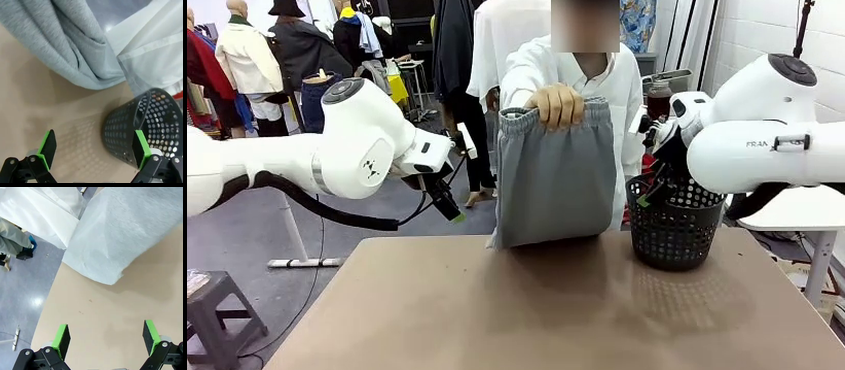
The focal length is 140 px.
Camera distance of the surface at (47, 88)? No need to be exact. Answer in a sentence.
The camera depth at the surface at (47, 88) is 44 cm.

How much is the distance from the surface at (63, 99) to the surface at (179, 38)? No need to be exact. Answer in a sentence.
As the crow flies, the surface at (63, 99) to the surface at (179, 38) is 46 cm.

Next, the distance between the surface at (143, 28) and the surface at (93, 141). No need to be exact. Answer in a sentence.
Going straight from the surface at (143, 28) to the surface at (93, 141) covers 46 cm.

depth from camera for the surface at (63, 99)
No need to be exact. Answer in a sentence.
The surface at (63, 99) is at a depth of 45 cm.

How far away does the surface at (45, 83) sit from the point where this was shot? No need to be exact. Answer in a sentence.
Seen from the camera, the surface at (45, 83) lies at a depth of 44 cm.

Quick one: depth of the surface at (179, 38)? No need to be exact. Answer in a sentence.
The photo places the surface at (179, 38) at a depth of 40 cm.

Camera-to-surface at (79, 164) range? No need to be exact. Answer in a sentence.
The z-distance from the camera to the surface at (79, 164) is 41 cm.

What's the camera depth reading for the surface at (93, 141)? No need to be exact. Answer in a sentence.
The distance from the camera to the surface at (93, 141) is 45 cm.

